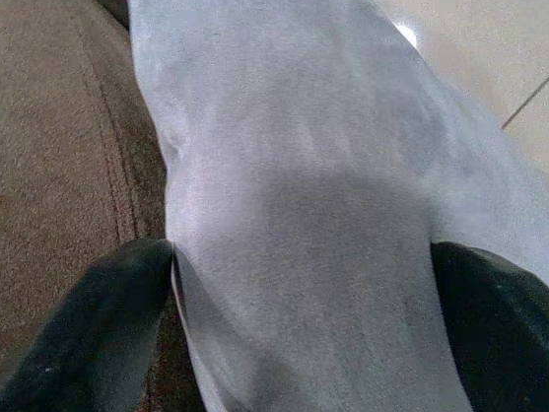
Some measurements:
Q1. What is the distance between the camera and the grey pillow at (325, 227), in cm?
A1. 8.8 cm.

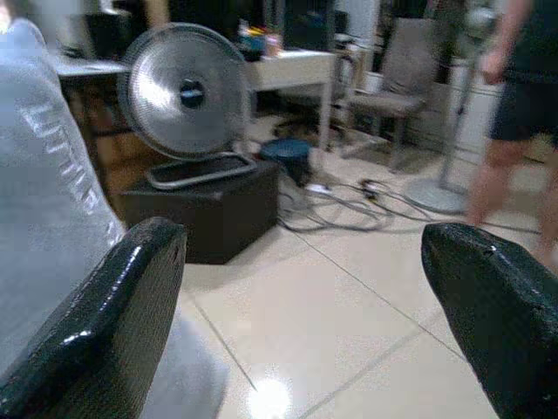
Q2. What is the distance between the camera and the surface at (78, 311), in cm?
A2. 6.0 cm.

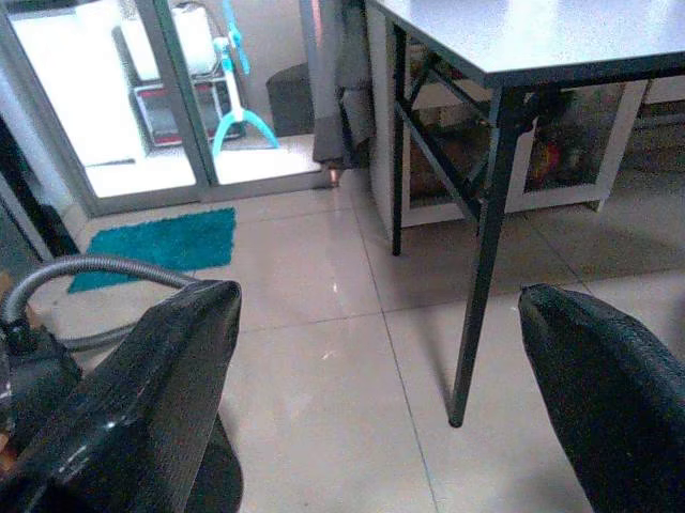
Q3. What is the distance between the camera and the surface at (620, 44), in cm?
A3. 46.5 cm.

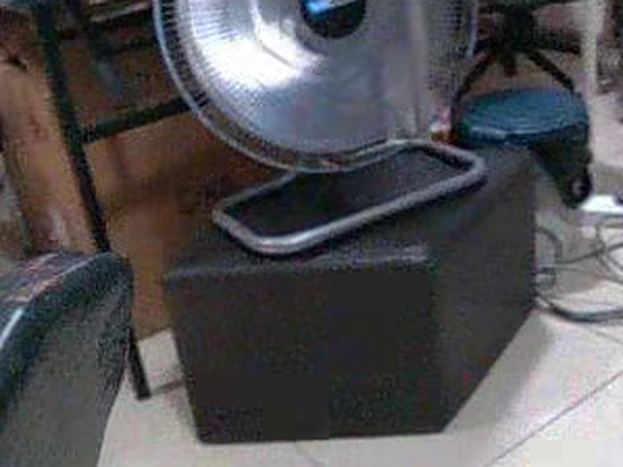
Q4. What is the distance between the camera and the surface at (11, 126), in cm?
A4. 151.6 cm.

